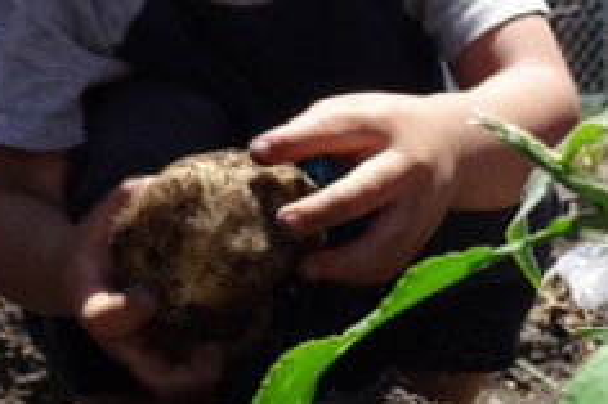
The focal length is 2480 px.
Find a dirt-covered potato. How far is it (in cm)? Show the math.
Position in the image: (209, 240)
Endpoints: (158, 320), (269, 165)
Span in pixels = √((269 − 158)² + (320 − 165)²) = 191 px
Actual span ≈ 9.9 cm
Distance from the camera = focal length × actual span / span in pixels = 2480 × 9.9 / 191 = 128.5 cm
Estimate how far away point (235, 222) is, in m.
1.281
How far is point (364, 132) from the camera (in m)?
1.284
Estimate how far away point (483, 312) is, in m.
1.457
